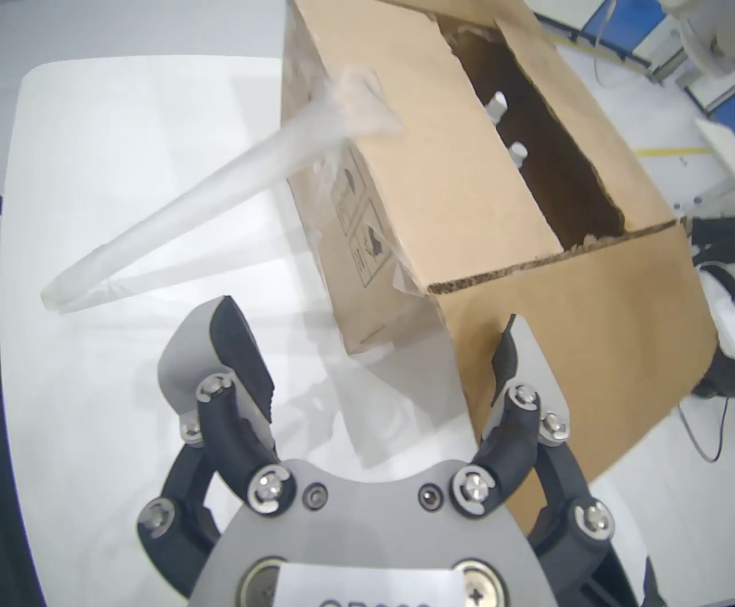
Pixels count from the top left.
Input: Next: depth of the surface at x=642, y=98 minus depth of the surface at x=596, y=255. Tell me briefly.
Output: 272.5 centimetres more distance.
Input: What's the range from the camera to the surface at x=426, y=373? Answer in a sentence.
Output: I'd say 28.4 centimetres.
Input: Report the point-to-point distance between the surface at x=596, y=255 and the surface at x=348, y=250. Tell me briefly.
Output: Somewhere around 15.9 centimetres.
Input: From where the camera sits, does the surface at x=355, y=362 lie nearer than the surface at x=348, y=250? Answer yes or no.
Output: No
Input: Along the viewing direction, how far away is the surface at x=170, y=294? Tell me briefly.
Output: Roughly 23.6 centimetres.
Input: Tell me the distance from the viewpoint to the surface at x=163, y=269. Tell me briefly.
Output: About 24.1 centimetres.
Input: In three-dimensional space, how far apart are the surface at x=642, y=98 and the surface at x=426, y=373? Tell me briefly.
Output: approx 481.0 centimetres
